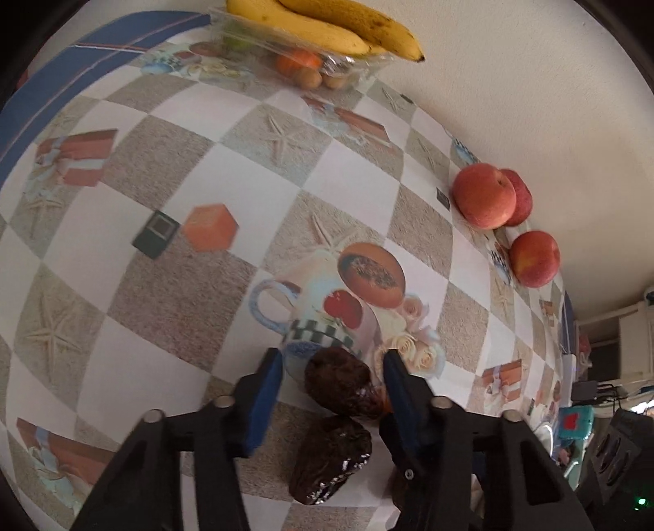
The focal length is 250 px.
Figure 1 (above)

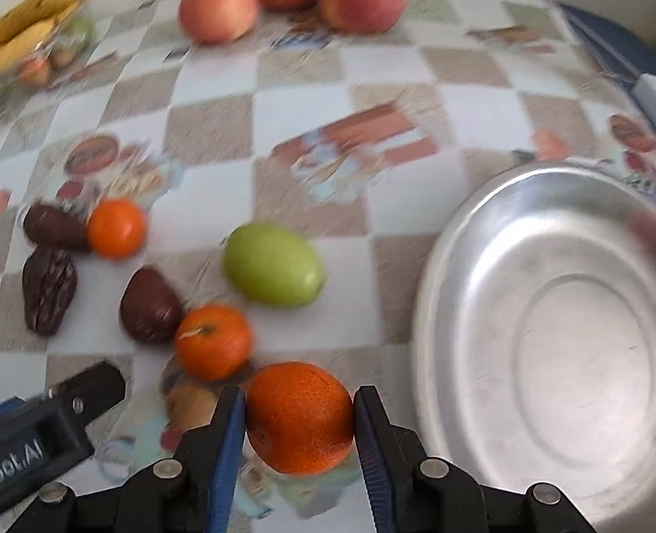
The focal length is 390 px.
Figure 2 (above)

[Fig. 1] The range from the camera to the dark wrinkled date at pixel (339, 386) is 0.10 meters.
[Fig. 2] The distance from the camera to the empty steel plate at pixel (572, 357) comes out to 0.17 meters.
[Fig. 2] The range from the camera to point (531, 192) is 0.19 meters.
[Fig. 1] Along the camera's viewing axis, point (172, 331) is 0.10 meters out.
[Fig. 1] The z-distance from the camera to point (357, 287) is 0.15 meters.
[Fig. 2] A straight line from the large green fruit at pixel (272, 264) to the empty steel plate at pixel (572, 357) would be 0.16 meters long.
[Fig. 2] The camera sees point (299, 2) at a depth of 0.30 meters.
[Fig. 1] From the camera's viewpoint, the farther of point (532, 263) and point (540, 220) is point (540, 220).
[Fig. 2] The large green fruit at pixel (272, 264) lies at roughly 0.16 meters from the camera.
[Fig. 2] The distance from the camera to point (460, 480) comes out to 0.07 meters.
